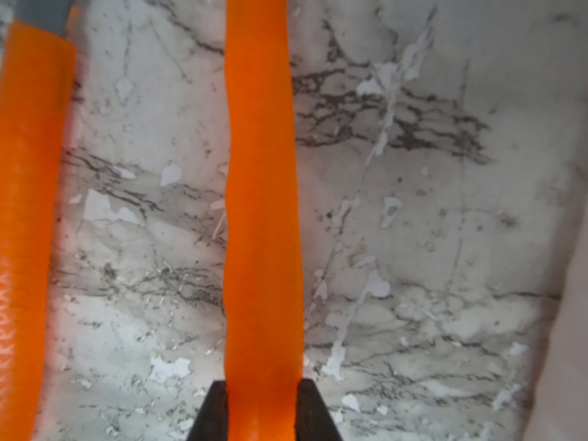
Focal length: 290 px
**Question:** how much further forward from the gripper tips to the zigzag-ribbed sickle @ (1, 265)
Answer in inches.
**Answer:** 0.3 in

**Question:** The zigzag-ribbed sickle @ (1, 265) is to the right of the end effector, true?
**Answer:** No

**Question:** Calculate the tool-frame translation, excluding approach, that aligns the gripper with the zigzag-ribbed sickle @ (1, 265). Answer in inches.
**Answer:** 2.9 in to the left and 1.7 in up

